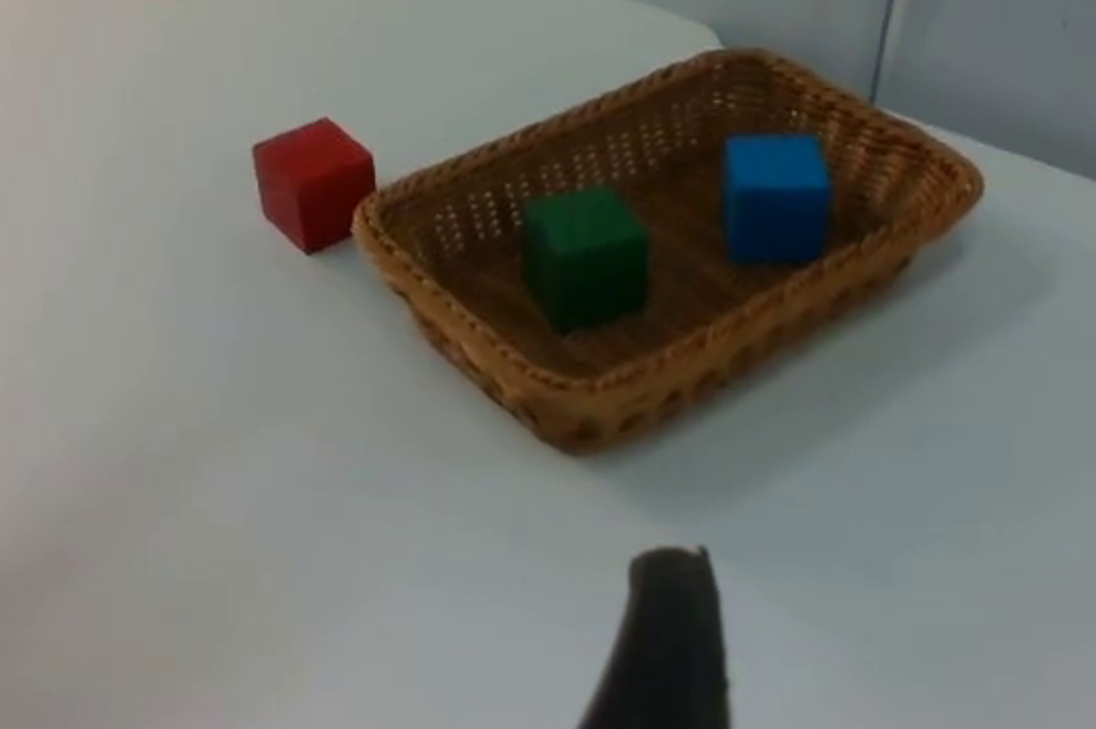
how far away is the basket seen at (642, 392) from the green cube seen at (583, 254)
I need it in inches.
Best guess: 3.9 inches.
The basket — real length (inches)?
around 11.1 inches
